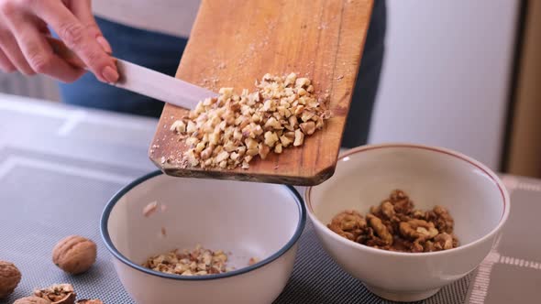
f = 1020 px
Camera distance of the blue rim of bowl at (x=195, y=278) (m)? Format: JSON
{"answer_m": 0.74}
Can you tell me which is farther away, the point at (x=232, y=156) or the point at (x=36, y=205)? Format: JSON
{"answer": "point at (x=36, y=205)"}
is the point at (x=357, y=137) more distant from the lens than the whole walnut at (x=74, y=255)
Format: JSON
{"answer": true}
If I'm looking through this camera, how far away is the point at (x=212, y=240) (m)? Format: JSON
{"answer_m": 0.89}
